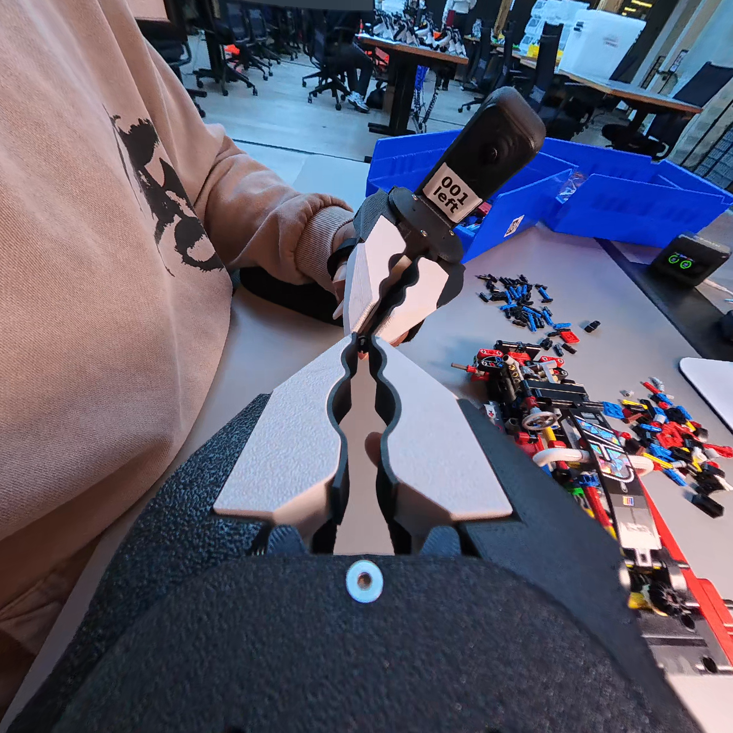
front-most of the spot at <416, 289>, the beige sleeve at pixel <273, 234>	The spot at <416, 289>.
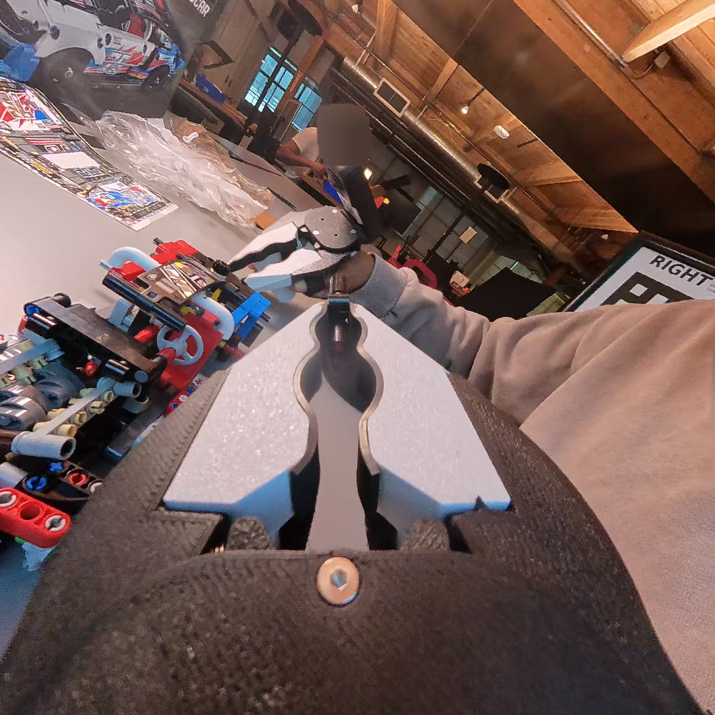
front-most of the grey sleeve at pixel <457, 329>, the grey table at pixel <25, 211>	The grey table.
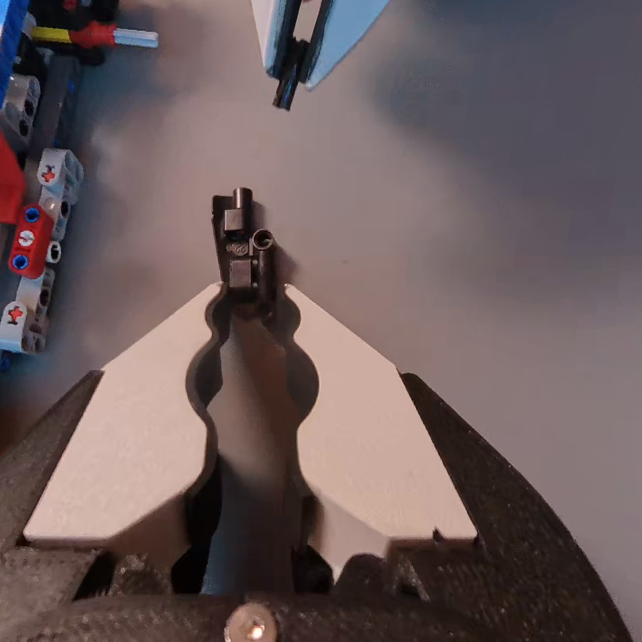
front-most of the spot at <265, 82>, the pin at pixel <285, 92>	The pin at pixel <285, 92>.
